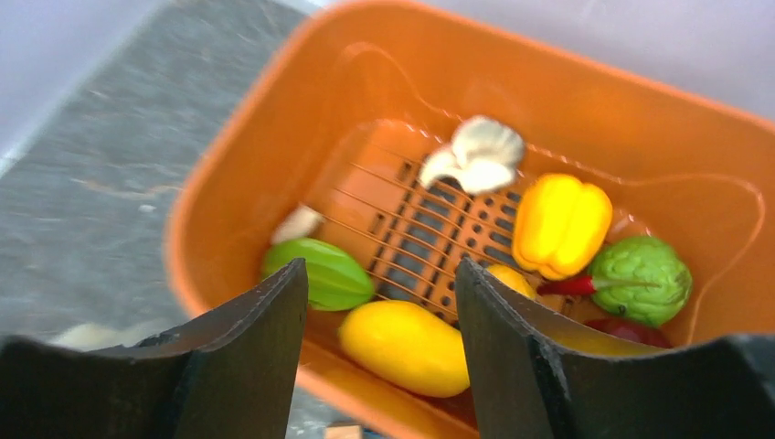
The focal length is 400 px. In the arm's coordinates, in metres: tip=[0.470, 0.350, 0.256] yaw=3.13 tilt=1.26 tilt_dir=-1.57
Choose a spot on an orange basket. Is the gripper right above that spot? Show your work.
Orange basket: at (228, 183)
Spot straight below the gripper: (385, 322)
Error right in the picture ≈ -0.109 m
Error up in the picture ≈ 0.085 m
Picture right, in the arm's axes = (cos(yaw), sin(yaw)) = (cos(3.13), sin(3.13)) = (-1.000, 0.012)
Picture up, in the arm's axes = (-sin(yaw), cos(yaw)) = (-0.012, -1.000)
Move = error right × picture right + error up × picture up = -0.109 × (-1.000, 0.012) + 0.085 × (-0.012, -1.000) = (0.108, -0.086) m
Goal = tip + move = (0.470, 0.350) + (0.108, -0.086) = (0.578, 0.264) m
Length of the move = √(0.108² + (-0.086)²) = 0.138 m
Lined up (within 0.02 m)? 0.138 ≥ 0.02, so no
